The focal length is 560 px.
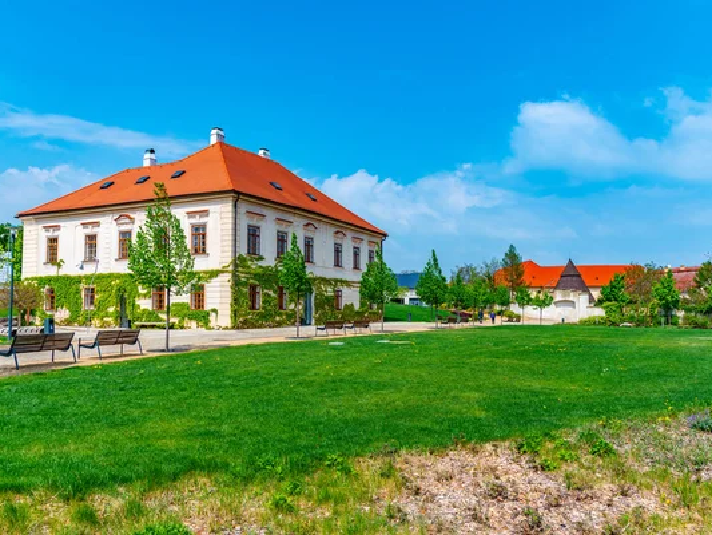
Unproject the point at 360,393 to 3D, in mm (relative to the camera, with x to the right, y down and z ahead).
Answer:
(67, 2151, 9571)

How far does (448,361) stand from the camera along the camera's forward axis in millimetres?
14304

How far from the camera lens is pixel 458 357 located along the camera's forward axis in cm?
1527

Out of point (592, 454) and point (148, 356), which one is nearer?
point (592, 454)

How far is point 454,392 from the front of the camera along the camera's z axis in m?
9.68

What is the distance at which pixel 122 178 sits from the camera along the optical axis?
40.0m

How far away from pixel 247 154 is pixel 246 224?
34.7 feet

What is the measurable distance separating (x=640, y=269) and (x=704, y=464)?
70.1 metres

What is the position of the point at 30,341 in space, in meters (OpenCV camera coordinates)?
(-7.85, 1.79, 13.48)

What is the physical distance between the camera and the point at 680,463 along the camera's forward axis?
597 centimetres

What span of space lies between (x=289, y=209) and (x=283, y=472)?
3098cm

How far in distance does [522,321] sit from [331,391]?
54.1m

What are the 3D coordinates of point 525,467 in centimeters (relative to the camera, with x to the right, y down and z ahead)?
(176, 208, 585)

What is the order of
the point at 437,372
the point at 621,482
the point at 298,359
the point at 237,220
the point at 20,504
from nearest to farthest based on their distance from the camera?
1. the point at 20,504
2. the point at 621,482
3. the point at 437,372
4. the point at 298,359
5. the point at 237,220

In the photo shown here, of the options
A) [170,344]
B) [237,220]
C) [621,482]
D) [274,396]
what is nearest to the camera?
[621,482]

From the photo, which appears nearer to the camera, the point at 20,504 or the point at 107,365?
the point at 20,504

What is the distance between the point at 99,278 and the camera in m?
35.1

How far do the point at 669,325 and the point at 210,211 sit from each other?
123 ft

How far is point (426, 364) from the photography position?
13.7 m

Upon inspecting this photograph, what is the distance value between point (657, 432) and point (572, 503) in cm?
288

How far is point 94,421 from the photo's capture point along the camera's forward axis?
7.54 meters

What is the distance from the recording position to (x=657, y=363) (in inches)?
562

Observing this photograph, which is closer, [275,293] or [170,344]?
[170,344]
